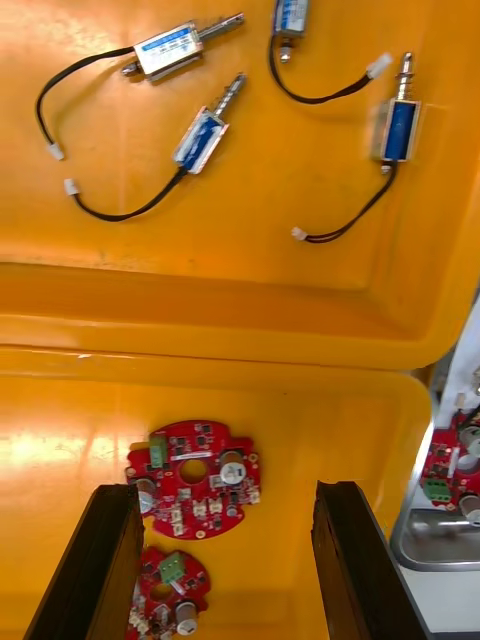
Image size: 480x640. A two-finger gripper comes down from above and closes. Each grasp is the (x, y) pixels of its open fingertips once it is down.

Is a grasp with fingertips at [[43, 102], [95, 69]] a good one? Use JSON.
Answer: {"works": false, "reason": "too_narrow"}

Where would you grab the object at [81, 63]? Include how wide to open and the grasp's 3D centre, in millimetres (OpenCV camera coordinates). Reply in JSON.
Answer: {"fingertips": [[42, 62], [95, 108]], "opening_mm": 31, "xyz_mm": [-79, -110, 190]}

